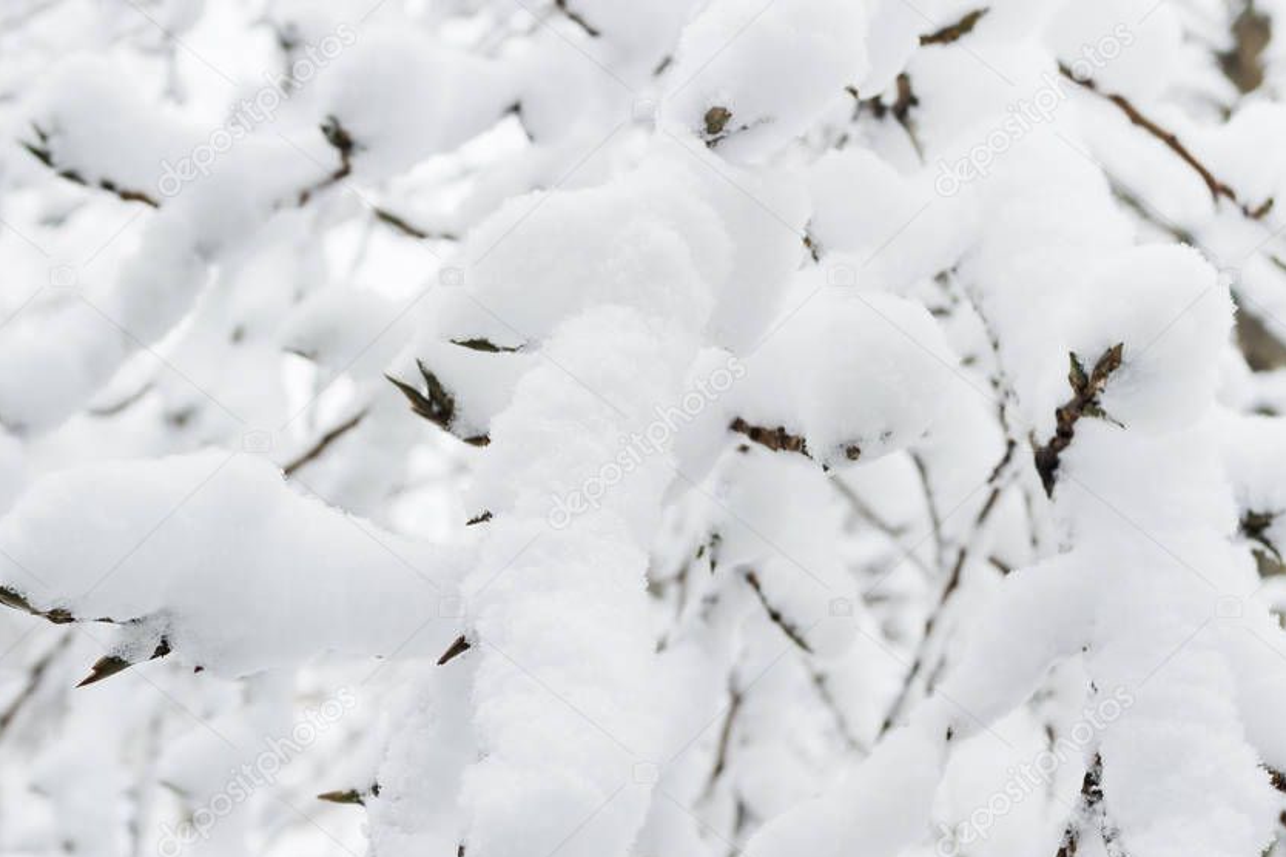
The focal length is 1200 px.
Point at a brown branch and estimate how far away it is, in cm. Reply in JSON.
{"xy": [950, 589], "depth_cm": 49.0}
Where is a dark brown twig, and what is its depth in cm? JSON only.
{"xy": [1169, 144], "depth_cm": 43.4}
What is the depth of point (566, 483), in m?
0.270
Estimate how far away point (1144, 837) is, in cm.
29.8
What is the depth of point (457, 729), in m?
0.280
